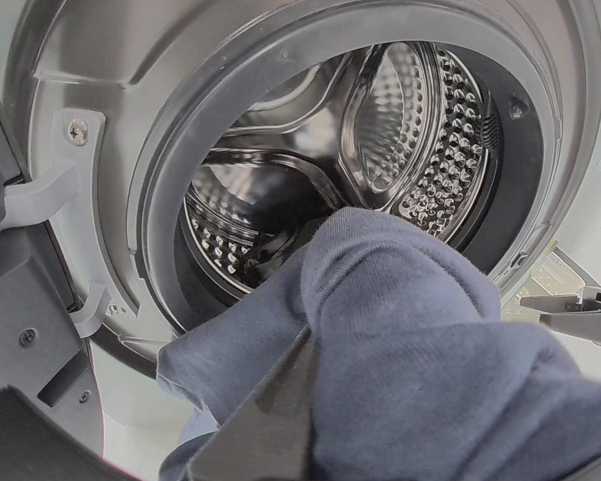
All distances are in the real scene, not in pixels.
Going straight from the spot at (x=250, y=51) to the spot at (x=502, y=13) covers 12 cm.
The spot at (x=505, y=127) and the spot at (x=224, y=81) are 21 cm apart.
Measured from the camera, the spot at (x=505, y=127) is 14 cm away.
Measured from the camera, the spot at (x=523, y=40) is 7 cm away.
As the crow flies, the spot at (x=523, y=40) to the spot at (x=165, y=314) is 26 cm.
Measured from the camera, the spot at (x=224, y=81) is 7 cm away.
